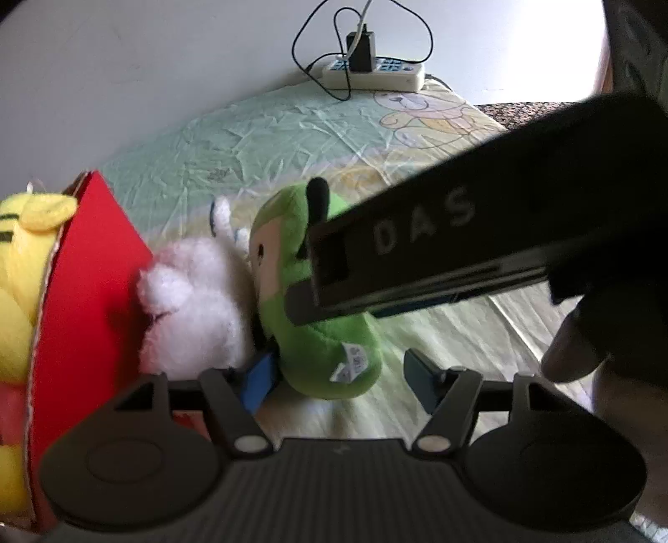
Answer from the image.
(1) What's the as-the-crow-flies distance from the red box at (88, 301) to the green plush at (330, 330)?
Solution: 11.8 cm
(2) Distance of the green plush at (330, 330) from the lens?
Solution: 14.0 cm
(3) Tell me if the power strip at (376, 75) is farther away than the red box at (88, 301).
Solution: Yes
